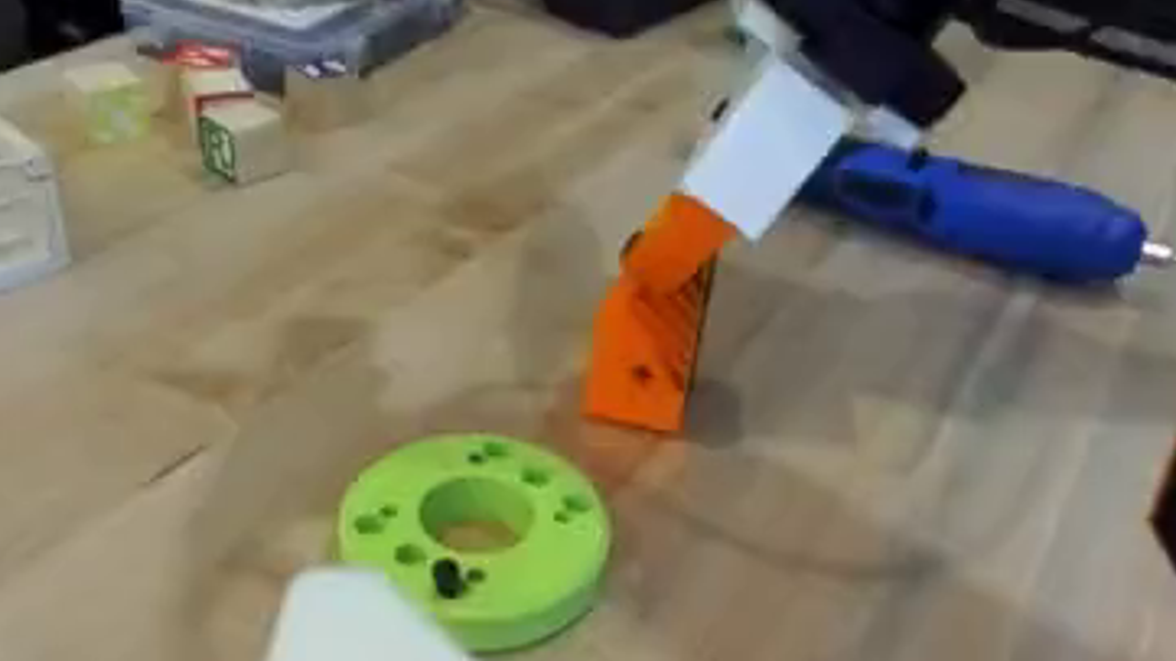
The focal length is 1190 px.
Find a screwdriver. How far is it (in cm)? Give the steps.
Position in the image: (1044, 226)
Opposite edges: (987, 261), (1007, 175)
Size in pixels = √((1007 − 987)² + (261 − 175)²) = 88 px
True size ≈ 4.2 cm
Depth = focal length × true size ÷ size in pixels = 1190 × 4.2 ÷ 88 = 56.8 cm
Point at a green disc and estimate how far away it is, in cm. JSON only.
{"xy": [470, 512], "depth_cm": 40.7}
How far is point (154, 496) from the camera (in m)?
0.41
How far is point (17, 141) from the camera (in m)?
0.48
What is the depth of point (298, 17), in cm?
67.6
